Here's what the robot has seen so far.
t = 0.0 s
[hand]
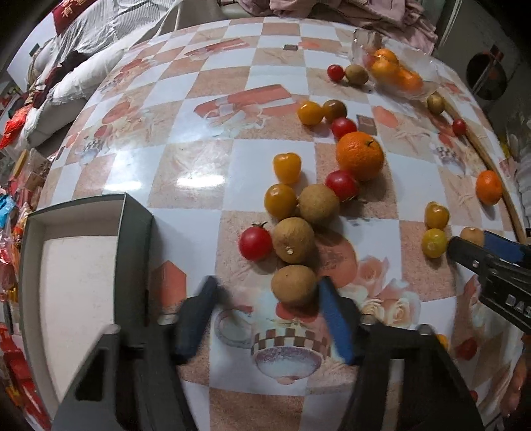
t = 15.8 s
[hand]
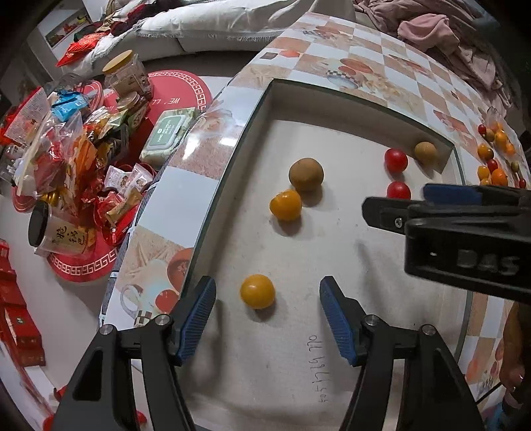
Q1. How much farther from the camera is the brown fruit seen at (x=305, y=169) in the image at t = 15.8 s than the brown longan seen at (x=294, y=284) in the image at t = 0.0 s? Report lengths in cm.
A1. 3.0 cm

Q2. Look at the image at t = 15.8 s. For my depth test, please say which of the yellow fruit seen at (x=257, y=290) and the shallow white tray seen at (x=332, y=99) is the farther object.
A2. the shallow white tray

